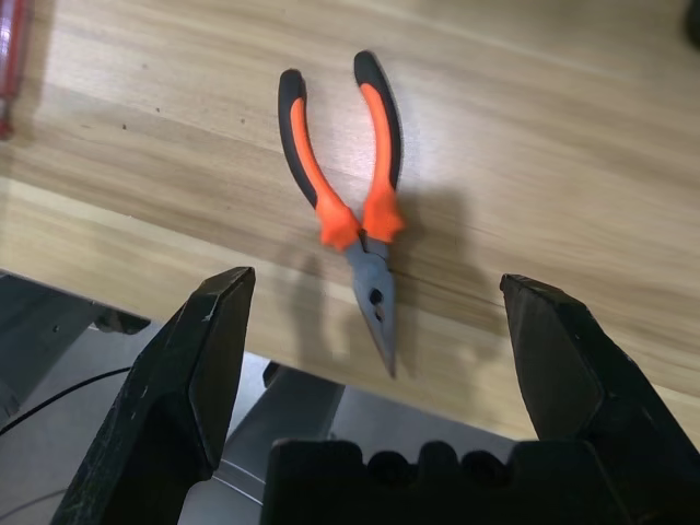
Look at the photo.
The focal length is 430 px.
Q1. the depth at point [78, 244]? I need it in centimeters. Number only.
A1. 25.2

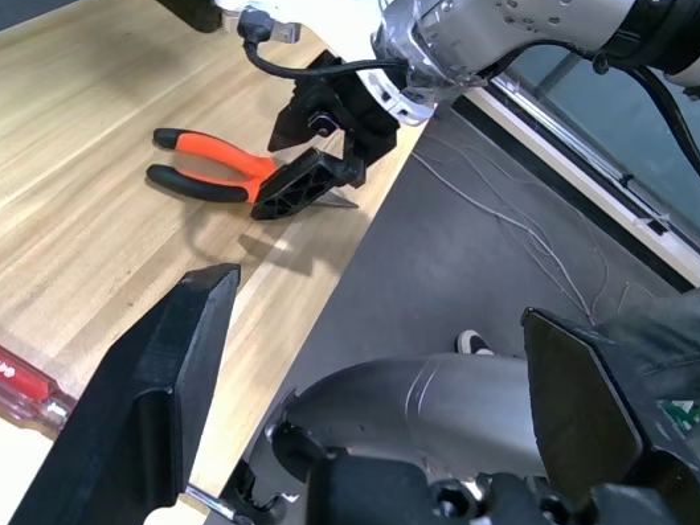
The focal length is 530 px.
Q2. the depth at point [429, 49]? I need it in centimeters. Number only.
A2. 27.4

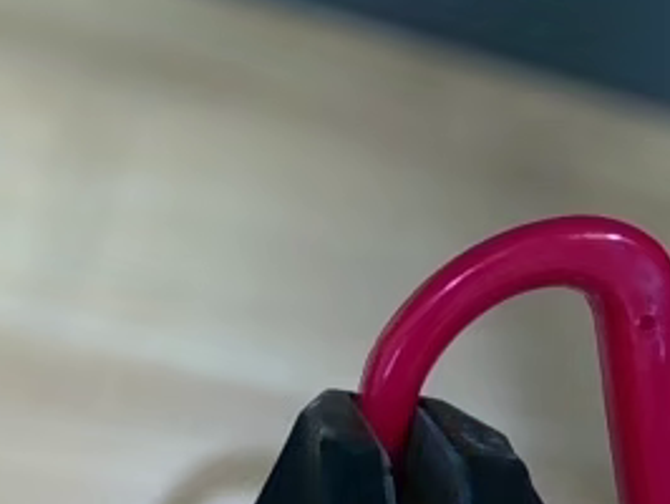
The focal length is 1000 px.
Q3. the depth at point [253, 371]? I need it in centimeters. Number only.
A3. 21.6

